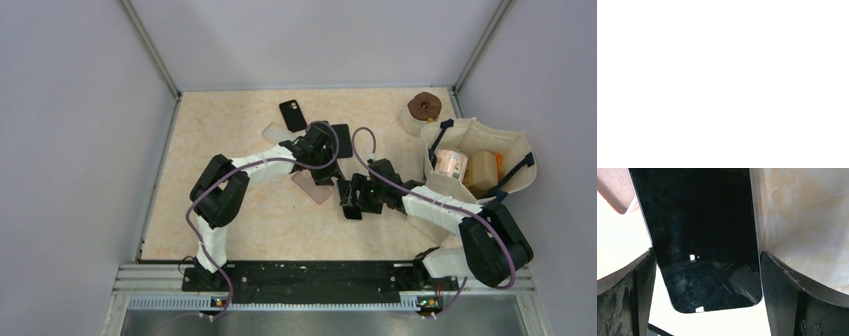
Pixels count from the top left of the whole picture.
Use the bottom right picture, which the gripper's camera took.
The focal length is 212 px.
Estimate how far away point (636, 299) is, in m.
0.10
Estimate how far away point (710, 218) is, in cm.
13.3
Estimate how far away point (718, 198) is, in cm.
12.8
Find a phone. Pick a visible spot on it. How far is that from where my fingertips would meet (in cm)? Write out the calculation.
Where the fingertips would meet: pixel (710, 255), depth ≈ 14.9 cm
Phone: pixel (694, 195), depth ≈ 12.8 cm
Forward = object depth − fingertip depth = 12.8 − 14.9 = -2.1 cm
Right of the fingertips ≈ -0.9 cm
Down from the fingertips ≈ -3.9 cm
Straight-line distance = √(forward² + right² + down²) = √((-2.1)² + (-0.9)² + (-3.9)²) = 4.5 cm
